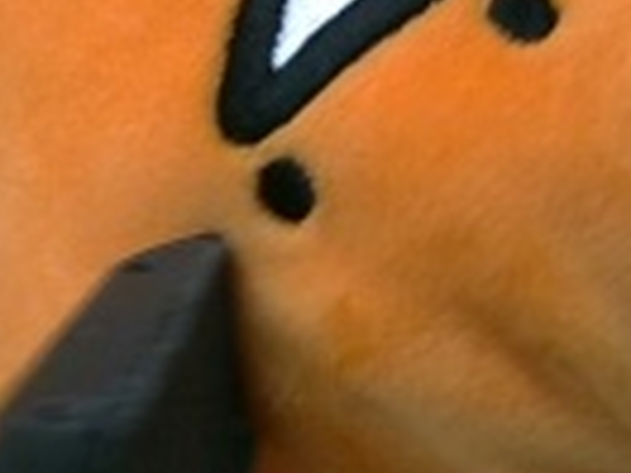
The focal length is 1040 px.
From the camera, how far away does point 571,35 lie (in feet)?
0.266

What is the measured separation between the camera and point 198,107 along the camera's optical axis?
0.107m

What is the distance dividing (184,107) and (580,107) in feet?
0.147

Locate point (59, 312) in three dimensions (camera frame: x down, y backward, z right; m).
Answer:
(0.008, -0.106, -0.025)

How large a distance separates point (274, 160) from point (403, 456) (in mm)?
32

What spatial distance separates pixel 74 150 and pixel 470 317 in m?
0.048

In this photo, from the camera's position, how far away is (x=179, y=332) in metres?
0.079

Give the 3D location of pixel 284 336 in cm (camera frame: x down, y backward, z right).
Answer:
(0.9, -9.2, -0.2)

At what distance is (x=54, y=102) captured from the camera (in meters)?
0.120

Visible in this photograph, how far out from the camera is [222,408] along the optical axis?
90 mm

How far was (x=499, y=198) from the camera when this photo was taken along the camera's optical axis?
0.083m

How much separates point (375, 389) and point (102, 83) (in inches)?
1.83

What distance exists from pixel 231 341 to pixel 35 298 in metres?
0.029

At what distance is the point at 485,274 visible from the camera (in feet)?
0.288

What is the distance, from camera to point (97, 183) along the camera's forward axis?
0.107 meters

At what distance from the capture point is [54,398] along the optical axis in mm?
72

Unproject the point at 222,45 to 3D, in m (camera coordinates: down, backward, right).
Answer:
(-0.017, -0.096, -0.008)

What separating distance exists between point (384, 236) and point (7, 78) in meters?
0.052
